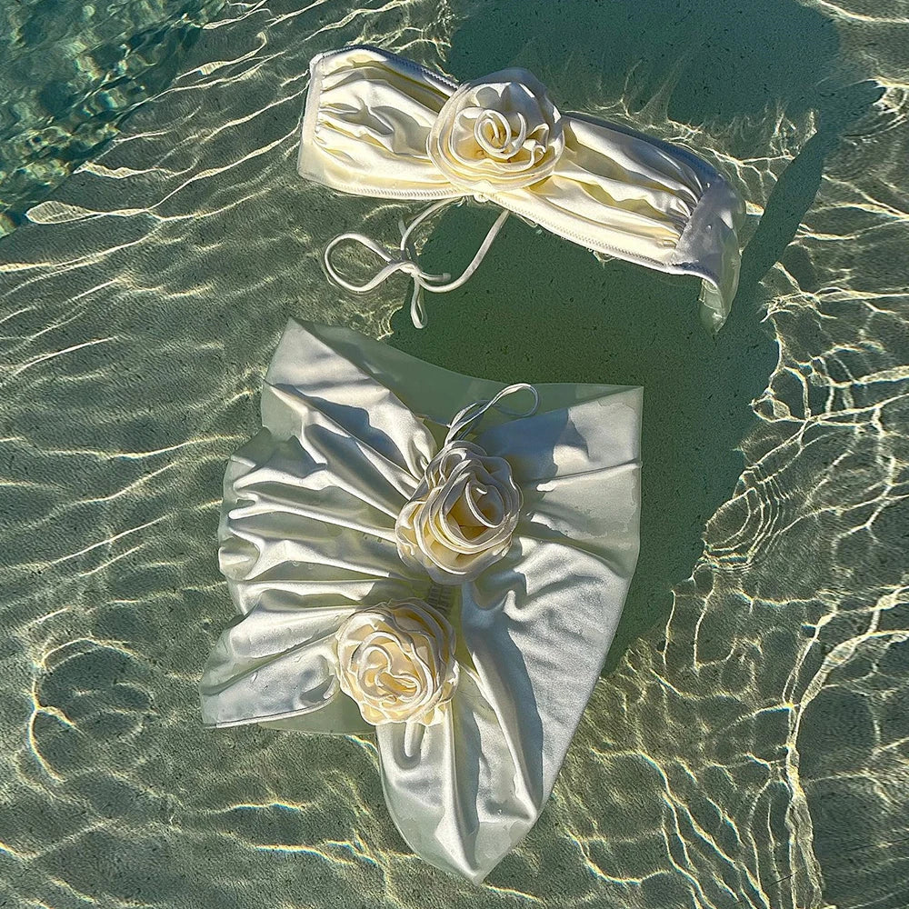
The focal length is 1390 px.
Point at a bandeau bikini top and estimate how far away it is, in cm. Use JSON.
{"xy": [513, 170], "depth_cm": 126.7}
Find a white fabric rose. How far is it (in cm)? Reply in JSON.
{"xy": [460, 515], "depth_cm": 119.7}
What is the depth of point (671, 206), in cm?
127.8
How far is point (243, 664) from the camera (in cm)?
129.1
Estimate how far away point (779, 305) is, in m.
1.431
